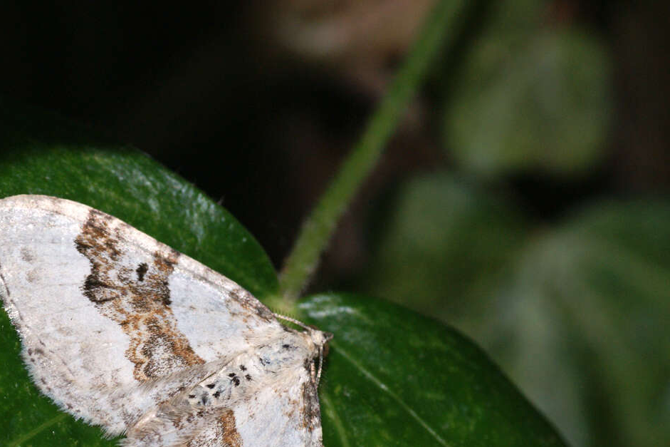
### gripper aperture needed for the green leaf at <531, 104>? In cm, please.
1.2 centimeters.

